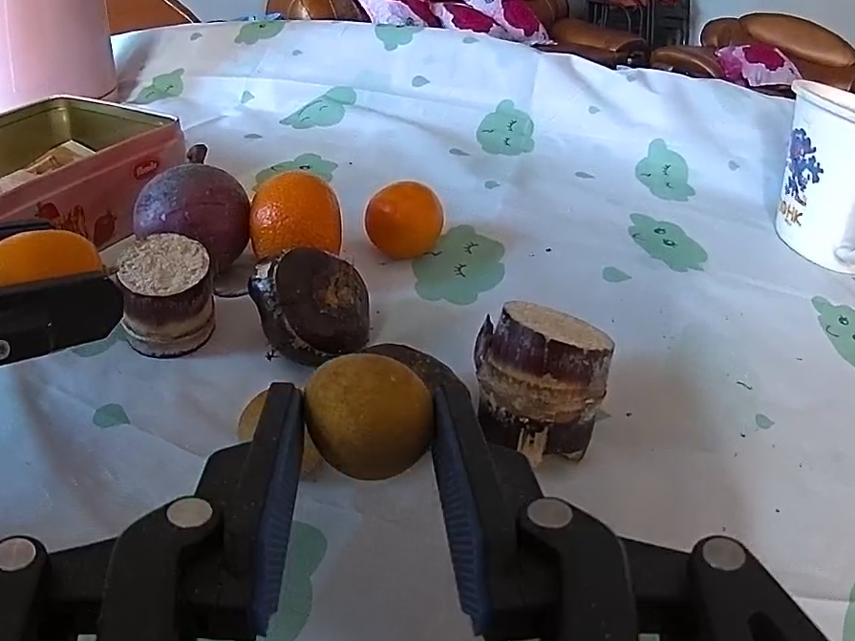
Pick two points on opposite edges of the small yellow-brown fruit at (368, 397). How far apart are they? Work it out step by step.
True size ≈ 2.6 cm
Edges: (368, 352), (368, 480)
Size in the image = 480 - 352 = 128 px
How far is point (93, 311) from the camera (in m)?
0.137
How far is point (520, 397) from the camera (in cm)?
15.6
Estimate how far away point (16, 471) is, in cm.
14.9
